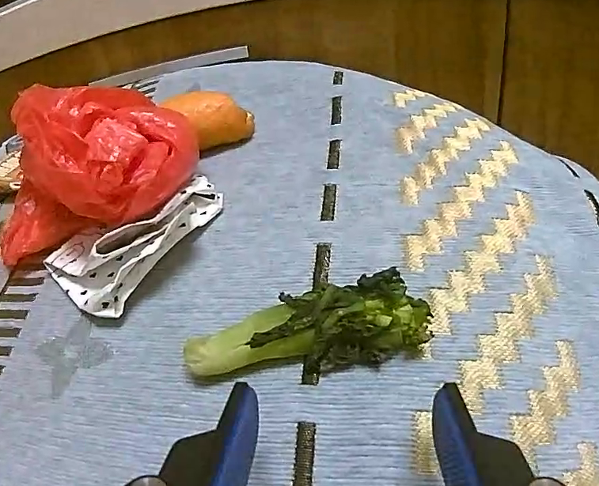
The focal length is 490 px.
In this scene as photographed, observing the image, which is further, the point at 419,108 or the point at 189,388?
the point at 419,108

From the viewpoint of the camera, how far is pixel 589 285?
0.169m

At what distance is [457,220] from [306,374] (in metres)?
0.095

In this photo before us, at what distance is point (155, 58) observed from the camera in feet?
1.260

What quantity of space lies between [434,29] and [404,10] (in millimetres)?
33

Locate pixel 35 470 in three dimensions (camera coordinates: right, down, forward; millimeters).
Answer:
(-102, 82, 149)

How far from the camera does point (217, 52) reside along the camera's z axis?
38.0 cm

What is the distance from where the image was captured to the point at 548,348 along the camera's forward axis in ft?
0.500

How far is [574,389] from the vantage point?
0.139 metres

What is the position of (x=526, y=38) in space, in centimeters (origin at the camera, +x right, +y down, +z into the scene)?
(20.3, -19.4, 38.7)

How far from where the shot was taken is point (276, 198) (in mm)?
235

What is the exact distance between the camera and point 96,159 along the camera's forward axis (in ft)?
0.624

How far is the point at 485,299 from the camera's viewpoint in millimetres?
170

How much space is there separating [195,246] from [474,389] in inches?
5.41

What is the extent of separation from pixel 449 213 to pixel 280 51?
254 millimetres

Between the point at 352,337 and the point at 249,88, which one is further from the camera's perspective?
the point at 249,88

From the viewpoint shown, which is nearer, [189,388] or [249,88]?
[189,388]
